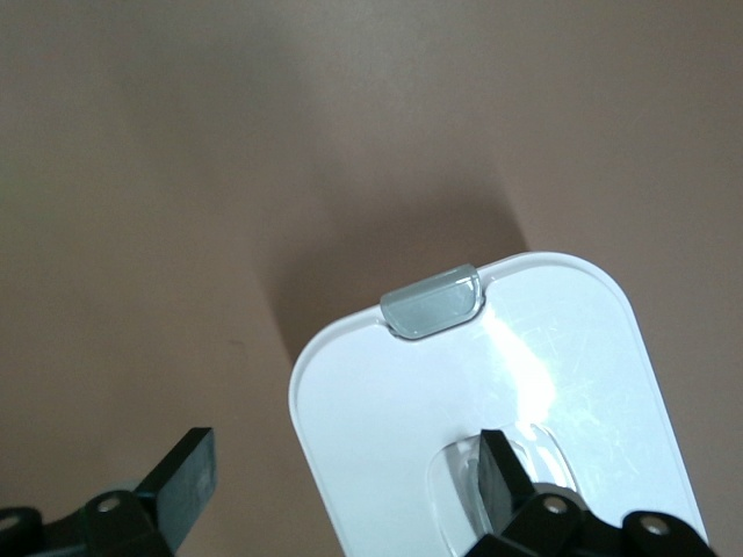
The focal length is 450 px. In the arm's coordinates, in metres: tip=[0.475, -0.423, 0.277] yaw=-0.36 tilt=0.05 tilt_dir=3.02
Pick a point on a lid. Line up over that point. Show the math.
Lid: pixel (546, 366)
Spot straight below the gripper: (368, 359)
Gap right in the picture ~ 0.113 m
Gap up in the picture ~ -0.005 m
Picture right, in the arm's axes = (cos(yaw), sin(yaw)) = (cos(-0.36), sin(-0.36)) = (0.936, -0.352)
Picture up, in the arm's axes = (-sin(yaw), cos(yaw)) = (0.352, 0.936)
Move = gap right * picture right + gap up * picture up = 0.113 * (0.936, -0.352) + (-0.005) * (0.352, 0.936) = (0.104, -0.044) m
Goal = tip + move = (0.475, -0.423) + (0.104, -0.044) = (0.579, -0.467) m
Length of the move = sqrt(0.104**2 + (-0.044)**2) = 0.113 m
Lined up already (within 0.02 m)? 0.113 >= 0.02, so no
